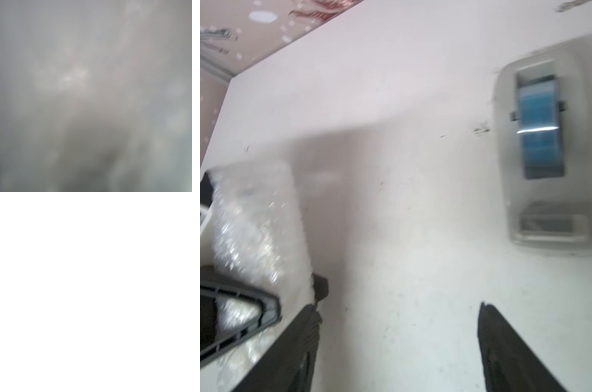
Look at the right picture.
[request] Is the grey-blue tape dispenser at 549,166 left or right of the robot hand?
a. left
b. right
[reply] b
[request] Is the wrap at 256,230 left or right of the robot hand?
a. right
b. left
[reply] b
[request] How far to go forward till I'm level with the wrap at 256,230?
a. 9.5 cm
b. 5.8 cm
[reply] a
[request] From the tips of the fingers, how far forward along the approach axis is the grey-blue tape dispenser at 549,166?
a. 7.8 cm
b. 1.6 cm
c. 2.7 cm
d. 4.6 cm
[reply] a
